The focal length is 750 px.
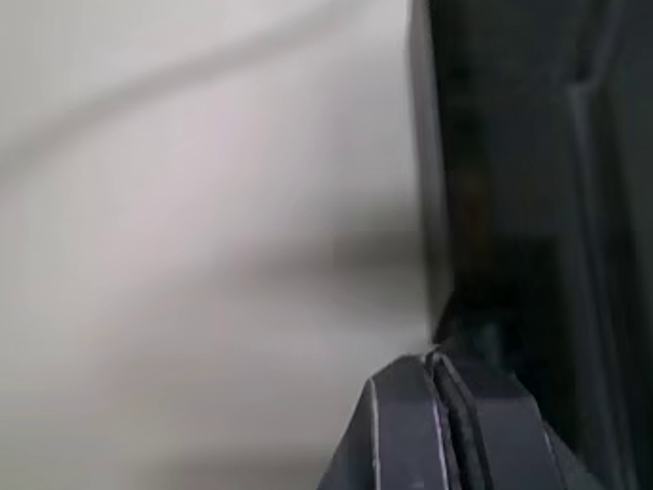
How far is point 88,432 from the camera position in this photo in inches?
5.06

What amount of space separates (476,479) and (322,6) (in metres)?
0.126

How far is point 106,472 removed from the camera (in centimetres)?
12.5

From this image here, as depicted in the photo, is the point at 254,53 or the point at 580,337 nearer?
the point at 580,337

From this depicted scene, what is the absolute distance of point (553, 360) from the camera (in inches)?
3.77

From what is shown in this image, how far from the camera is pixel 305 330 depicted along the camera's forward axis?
0.443ft

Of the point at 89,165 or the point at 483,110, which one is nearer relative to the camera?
the point at 483,110

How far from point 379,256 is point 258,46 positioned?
0.180 feet

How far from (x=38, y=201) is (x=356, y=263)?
6.4 centimetres

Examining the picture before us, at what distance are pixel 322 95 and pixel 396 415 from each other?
0.317 feet

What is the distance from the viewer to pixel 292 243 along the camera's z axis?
5.62 inches

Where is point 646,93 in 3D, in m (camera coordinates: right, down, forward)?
(0.048, -0.022, 0.113)

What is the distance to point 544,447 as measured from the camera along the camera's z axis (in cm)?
6.8

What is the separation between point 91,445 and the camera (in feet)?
0.418

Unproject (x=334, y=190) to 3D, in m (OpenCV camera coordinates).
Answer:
(0.001, -0.010, 0.147)

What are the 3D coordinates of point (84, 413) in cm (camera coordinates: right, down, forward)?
(-4.3, 3.0, 13.0)

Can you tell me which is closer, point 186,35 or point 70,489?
point 70,489

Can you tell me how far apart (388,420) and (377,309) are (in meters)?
0.065

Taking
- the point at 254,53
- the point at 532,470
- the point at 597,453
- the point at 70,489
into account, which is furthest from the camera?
the point at 254,53

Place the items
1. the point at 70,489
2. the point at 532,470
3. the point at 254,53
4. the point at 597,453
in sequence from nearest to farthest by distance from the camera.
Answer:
1. the point at 532,470
2. the point at 597,453
3. the point at 70,489
4. the point at 254,53

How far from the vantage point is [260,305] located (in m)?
0.138

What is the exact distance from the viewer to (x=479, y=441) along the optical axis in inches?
2.70

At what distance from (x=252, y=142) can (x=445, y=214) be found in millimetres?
57
